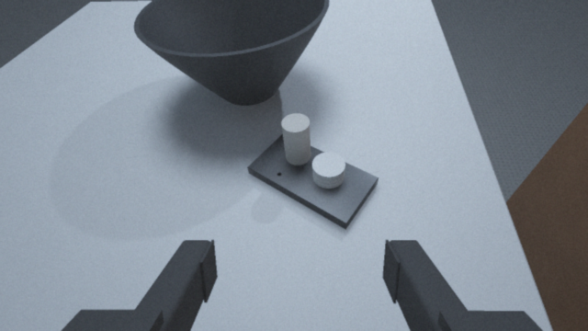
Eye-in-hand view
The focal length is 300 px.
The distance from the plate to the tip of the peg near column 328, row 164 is 1.5 centimetres.
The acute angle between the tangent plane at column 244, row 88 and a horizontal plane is 57°.
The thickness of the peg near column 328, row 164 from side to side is 2.6 centimetres.
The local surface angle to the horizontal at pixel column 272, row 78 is 57°.
